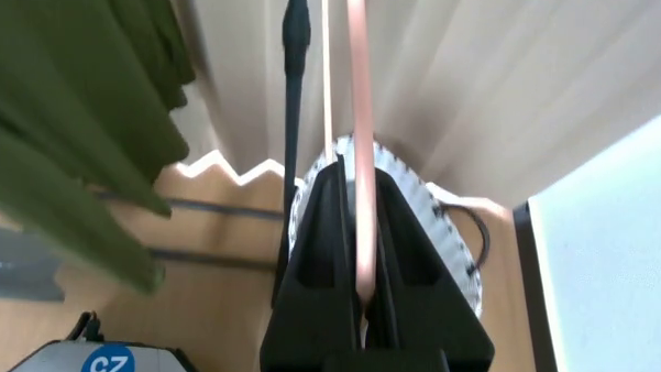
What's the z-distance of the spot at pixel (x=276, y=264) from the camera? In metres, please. 1.044
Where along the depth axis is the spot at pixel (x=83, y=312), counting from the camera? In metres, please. 0.926
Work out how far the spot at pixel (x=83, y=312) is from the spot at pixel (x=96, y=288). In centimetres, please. 6.4
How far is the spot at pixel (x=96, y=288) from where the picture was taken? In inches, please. 37.3
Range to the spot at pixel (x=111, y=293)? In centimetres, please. 95.3
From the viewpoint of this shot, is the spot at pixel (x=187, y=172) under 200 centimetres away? Yep
